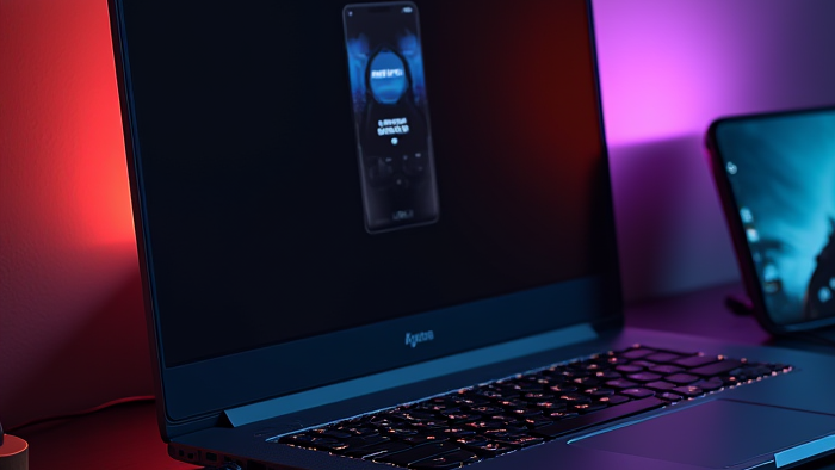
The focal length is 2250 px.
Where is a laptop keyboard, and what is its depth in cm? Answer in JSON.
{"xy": [530, 408], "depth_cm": 116.8}
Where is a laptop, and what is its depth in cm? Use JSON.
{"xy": [413, 203], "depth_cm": 125.6}
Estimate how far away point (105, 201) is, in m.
1.245
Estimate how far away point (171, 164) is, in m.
1.131
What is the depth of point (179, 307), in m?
1.133
